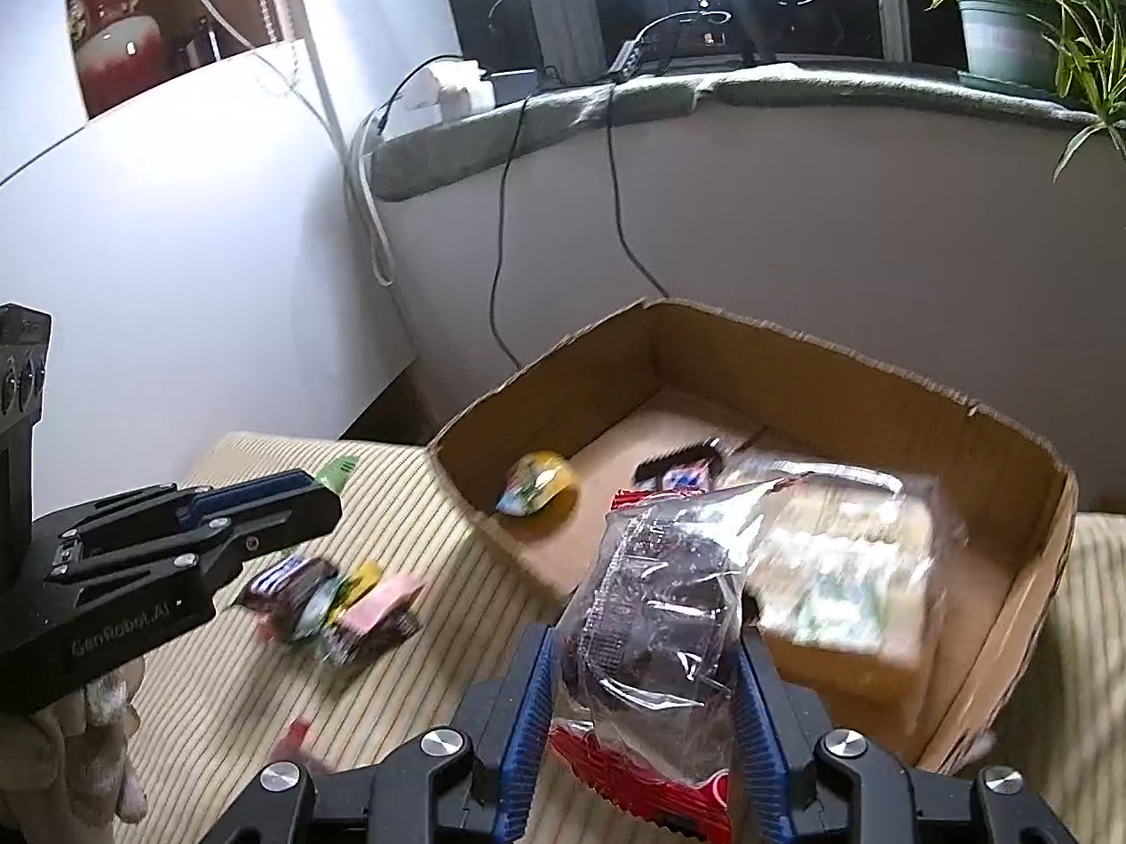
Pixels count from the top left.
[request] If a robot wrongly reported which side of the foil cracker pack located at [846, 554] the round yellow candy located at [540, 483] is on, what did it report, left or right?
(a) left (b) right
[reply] (b)
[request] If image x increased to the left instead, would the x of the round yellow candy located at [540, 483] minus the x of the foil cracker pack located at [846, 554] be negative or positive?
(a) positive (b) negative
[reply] (a)
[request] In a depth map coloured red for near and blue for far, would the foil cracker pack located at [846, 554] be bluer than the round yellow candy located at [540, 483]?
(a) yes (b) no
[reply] (b)
